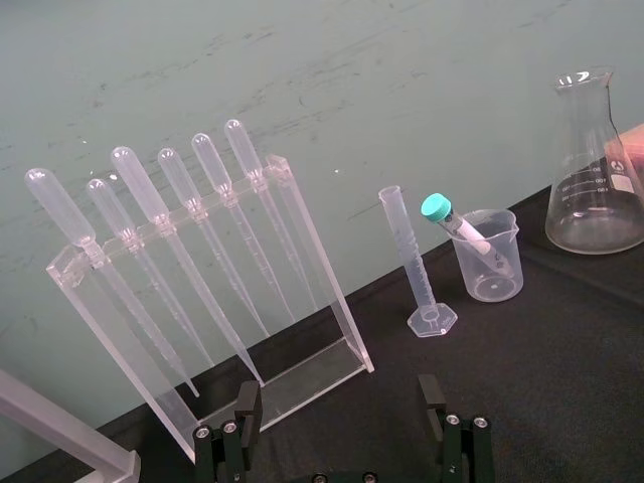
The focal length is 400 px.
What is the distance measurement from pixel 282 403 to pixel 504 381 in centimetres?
16.6

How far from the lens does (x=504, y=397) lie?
0.248 m

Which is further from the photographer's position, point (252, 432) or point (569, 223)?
point (569, 223)

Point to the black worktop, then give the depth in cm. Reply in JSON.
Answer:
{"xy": [534, 383], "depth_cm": 24.7}

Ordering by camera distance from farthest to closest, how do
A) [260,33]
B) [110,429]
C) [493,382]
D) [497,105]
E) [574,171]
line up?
[497,105], [260,33], [110,429], [574,171], [493,382]

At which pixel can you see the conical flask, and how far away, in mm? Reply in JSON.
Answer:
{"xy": [594, 170], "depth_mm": 308}

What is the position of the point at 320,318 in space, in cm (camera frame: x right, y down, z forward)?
(-0.5, 7.6, 39.8)

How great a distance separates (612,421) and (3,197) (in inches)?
25.62

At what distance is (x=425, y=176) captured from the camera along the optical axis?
2.241ft

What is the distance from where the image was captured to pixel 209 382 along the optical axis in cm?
38.8

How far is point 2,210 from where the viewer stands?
0.506 m

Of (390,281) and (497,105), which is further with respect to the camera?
(497,105)

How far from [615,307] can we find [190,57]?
0.535 metres

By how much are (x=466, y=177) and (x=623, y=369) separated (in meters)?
0.521

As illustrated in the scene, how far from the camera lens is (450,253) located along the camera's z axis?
41.0 centimetres

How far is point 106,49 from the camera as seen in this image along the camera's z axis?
0.491 m

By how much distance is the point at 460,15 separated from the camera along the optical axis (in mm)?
614

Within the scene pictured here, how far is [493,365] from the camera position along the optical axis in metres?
0.272

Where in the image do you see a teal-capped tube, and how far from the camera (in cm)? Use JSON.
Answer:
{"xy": [455, 221], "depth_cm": 30.6}

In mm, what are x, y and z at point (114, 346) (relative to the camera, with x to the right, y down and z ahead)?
(-141, 70, 264)
